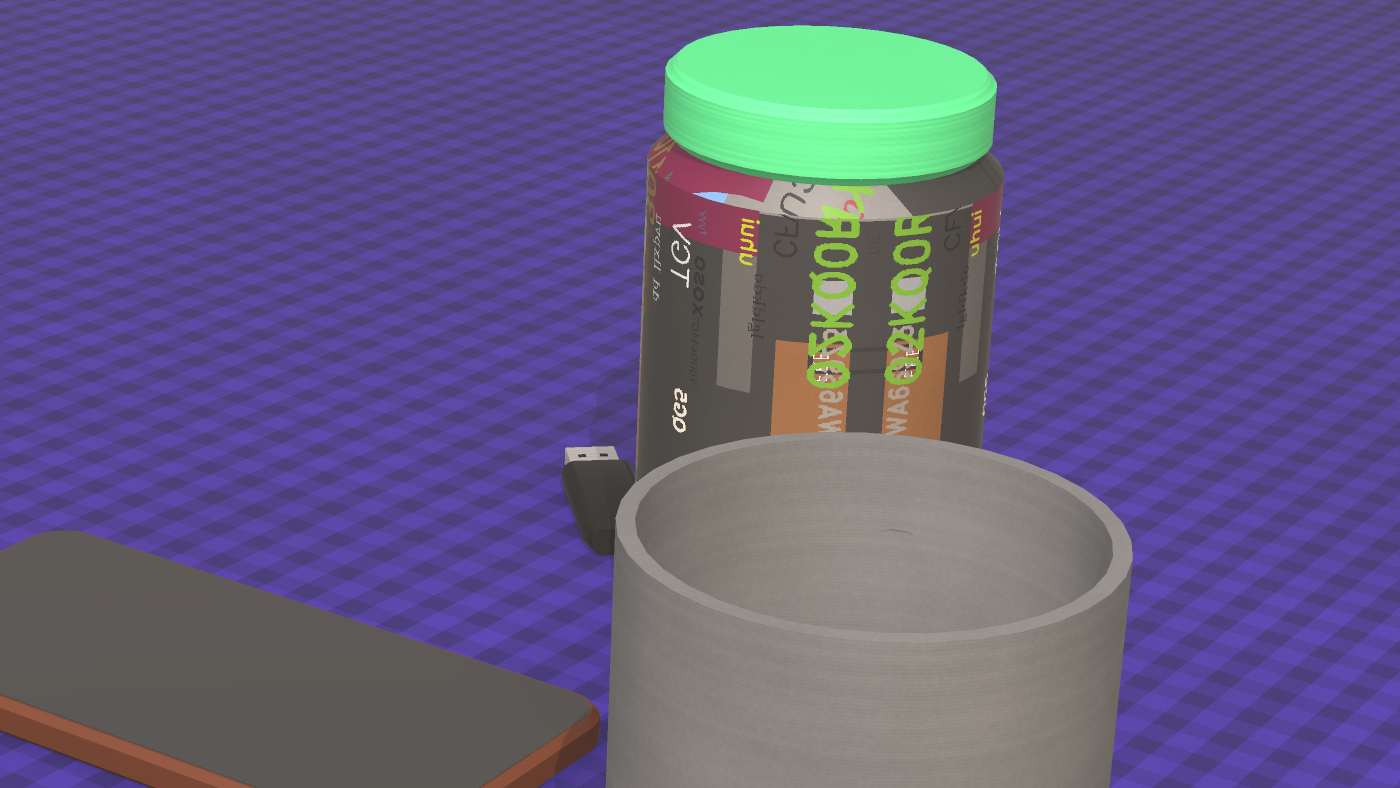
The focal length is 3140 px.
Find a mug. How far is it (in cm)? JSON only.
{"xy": [867, 571], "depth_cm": 52.9}
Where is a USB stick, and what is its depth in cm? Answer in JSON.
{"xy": [596, 492], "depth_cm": 73.0}
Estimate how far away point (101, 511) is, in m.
0.727
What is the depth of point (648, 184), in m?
0.620
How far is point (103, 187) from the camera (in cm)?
95.2
